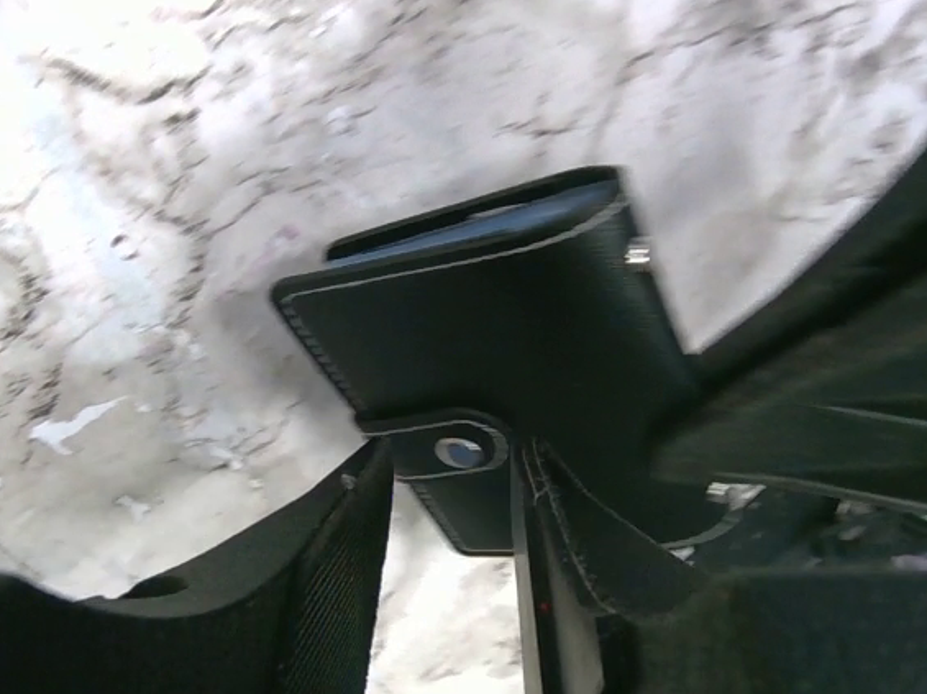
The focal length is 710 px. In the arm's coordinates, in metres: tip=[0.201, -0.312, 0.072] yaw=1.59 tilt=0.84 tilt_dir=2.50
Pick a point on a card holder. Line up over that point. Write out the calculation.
Card holder: pixel (481, 325)
Going straight down, the gripper lands at: (409, 428)
Error right in the picture ≈ 0.007 m
Error up in the picture ≈ 0.027 m
Picture right, in the arm's axes = (cos(yaw), sin(yaw)) = (cos(1.59), sin(1.59)) = (-0.019, 1.000)
Picture up, in the arm's axes = (-sin(yaw), cos(yaw)) = (-1.000, -0.019)
Move = error right * picture right + error up * picture up = 0.007 * (-0.019, 1.000) + 0.027 * (-1.000, -0.019) = (-0.027, 0.006) m
Target = tip + move = (0.201, -0.312) + (-0.027, 0.006) = (0.174, -0.306) m
Distance to move = sqrt((-0.027)^2 + 0.006^2) = 0.028 m
Lined up already (within 0.02 m)? 0.028 >= 0.02, so no
